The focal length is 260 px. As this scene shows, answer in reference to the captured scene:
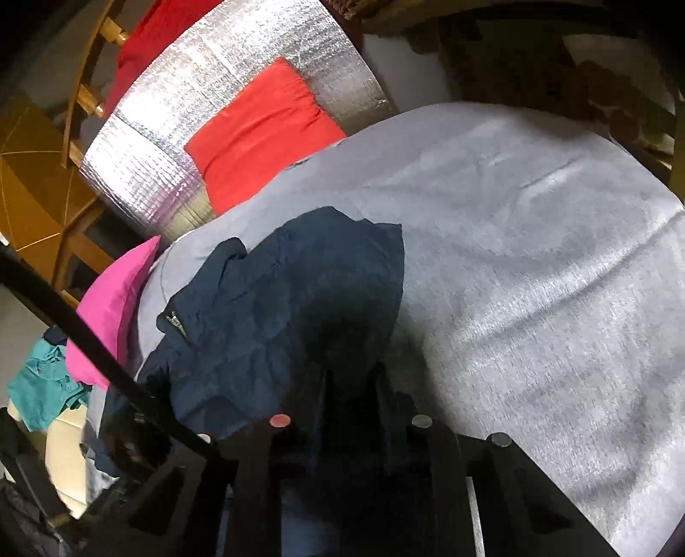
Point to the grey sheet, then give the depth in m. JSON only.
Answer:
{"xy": [535, 257], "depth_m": 0.141}

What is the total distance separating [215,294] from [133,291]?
373 mm

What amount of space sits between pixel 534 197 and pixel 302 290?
199mm

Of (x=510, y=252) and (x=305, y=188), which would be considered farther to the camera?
(x=305, y=188)

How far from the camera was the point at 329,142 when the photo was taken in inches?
19.94

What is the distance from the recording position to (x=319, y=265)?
168mm

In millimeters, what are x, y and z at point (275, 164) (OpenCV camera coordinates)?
(-160, -312, 526)

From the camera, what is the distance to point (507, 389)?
0.378 ft

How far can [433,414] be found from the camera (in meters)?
0.130

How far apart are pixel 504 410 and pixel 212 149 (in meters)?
0.796

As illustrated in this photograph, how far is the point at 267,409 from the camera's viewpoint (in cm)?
15.2

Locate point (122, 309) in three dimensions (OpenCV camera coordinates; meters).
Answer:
(-0.484, 0.018, 0.413)

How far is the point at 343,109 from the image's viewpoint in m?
0.613

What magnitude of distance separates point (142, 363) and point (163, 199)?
593 mm

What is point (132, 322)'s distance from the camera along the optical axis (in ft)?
1.513

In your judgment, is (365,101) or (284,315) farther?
(365,101)

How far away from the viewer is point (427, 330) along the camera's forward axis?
0.525ft

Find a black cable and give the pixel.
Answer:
(107,360)

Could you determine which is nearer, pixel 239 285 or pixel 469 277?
pixel 469 277
